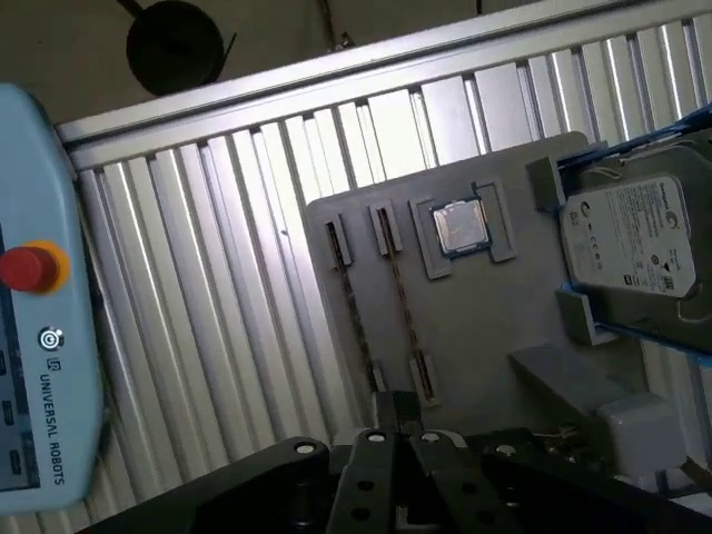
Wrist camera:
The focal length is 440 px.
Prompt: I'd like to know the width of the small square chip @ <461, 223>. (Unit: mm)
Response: 34 mm

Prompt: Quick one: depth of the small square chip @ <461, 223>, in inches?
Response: 12 in

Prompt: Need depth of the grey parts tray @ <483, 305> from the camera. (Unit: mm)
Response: 317 mm

